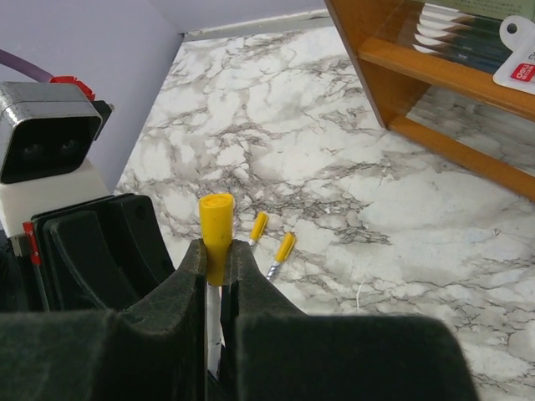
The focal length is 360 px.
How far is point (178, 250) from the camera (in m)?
0.595
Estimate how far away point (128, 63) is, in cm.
77.0
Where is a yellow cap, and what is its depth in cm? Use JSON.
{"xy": [215, 204], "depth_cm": 13.1}
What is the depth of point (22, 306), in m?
0.171
